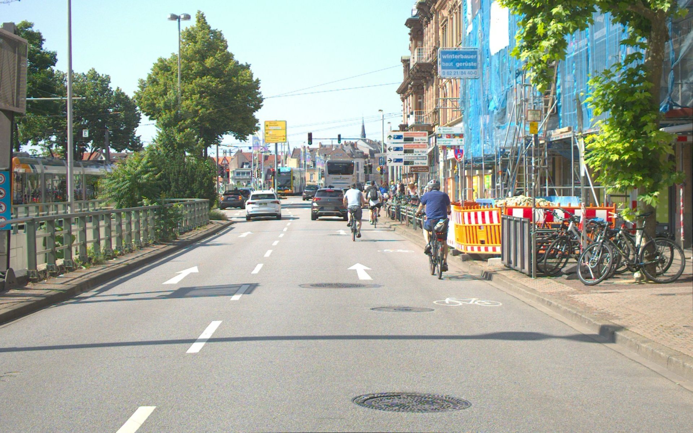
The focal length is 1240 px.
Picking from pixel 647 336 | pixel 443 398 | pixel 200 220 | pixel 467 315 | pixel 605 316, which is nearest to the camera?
pixel 443 398

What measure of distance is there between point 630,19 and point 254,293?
26.7ft

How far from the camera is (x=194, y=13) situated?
76908 mm

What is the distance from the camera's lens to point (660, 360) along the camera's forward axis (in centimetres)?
1151

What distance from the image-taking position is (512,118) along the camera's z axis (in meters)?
40.3

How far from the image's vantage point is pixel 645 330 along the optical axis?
1285 cm

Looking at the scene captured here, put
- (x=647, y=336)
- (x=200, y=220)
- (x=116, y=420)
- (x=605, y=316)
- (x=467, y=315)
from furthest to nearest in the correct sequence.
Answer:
1. (x=200, y=220)
2. (x=467, y=315)
3. (x=605, y=316)
4. (x=647, y=336)
5. (x=116, y=420)

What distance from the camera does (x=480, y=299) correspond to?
1766 centimetres

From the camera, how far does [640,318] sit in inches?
546

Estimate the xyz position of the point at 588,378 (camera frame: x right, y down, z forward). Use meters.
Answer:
(2.04, 1.39, 10.35)

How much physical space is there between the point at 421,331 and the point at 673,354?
3.15m

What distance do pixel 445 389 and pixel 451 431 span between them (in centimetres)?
165

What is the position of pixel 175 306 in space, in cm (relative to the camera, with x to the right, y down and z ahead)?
(-232, 129, 1706)

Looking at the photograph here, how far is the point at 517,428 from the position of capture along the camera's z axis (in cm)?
810

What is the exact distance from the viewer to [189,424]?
8187 mm

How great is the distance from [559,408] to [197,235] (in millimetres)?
32313

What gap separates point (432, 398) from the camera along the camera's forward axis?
917cm

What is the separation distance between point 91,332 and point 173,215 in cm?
2313

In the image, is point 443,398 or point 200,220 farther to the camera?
point 200,220

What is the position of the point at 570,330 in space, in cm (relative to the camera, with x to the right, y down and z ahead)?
(255, 132, 1396)

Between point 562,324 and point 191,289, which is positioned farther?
point 191,289

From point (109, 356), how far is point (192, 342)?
118 cm

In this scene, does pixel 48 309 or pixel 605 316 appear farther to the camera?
pixel 48 309
